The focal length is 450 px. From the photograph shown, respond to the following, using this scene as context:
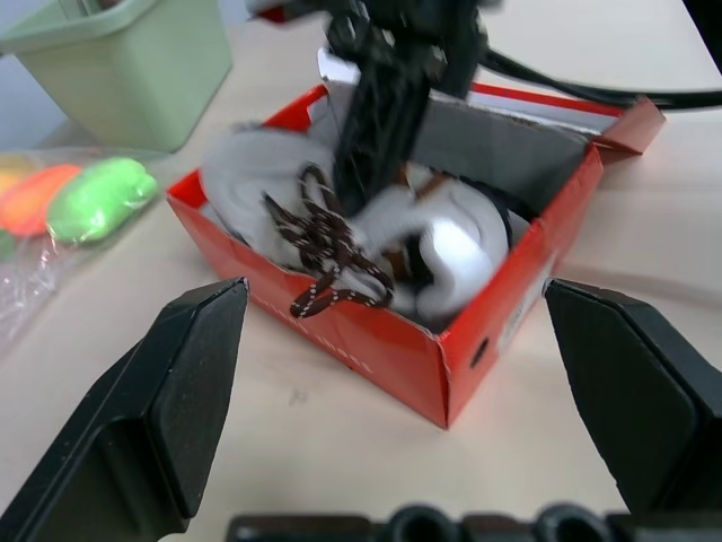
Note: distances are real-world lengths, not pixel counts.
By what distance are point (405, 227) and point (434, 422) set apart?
99mm

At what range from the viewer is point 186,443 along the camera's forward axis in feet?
0.221

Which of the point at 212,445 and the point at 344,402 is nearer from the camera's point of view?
the point at 212,445

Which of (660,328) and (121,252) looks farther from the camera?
(121,252)

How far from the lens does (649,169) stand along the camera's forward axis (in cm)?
30.3

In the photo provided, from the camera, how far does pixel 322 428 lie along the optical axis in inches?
9.05

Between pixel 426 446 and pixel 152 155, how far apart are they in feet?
1.347

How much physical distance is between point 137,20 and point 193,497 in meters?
0.459

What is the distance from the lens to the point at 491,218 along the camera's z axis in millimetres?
210

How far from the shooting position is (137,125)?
1.443 ft

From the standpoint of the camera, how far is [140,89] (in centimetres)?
41.5

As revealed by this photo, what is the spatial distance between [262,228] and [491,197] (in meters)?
0.115

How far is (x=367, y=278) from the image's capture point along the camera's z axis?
184mm

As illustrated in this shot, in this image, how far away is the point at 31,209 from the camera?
0.394 metres

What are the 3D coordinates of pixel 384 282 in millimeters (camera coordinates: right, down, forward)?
(10, 4, 178)

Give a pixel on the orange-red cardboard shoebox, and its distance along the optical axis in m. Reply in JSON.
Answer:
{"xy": [451, 363], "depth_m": 0.174}

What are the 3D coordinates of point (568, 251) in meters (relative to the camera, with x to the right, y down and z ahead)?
(0.124, -0.013, 0.265)

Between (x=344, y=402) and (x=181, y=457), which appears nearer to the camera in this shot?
(x=181, y=457)
